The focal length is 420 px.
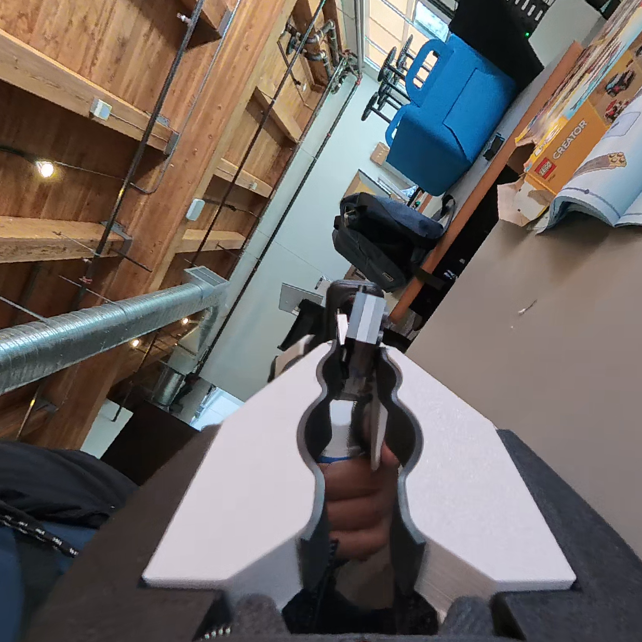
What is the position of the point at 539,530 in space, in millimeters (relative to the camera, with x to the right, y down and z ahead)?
(38, 37, 64)

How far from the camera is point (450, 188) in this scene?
164.6 centimetres

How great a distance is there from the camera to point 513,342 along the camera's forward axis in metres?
0.333

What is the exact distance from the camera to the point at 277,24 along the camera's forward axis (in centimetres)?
473.3

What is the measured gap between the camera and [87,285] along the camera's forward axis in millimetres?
4563

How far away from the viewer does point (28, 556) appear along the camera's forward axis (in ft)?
0.795

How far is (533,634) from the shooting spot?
4.9 cm

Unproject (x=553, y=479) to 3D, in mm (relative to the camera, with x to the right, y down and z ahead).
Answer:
(47, 32, 74)

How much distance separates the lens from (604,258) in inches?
11.13

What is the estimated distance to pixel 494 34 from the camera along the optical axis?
1.335 metres

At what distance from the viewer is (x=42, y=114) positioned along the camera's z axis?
369.2 centimetres

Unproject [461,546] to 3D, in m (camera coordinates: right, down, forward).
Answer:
(0.024, 0.038, 0.062)
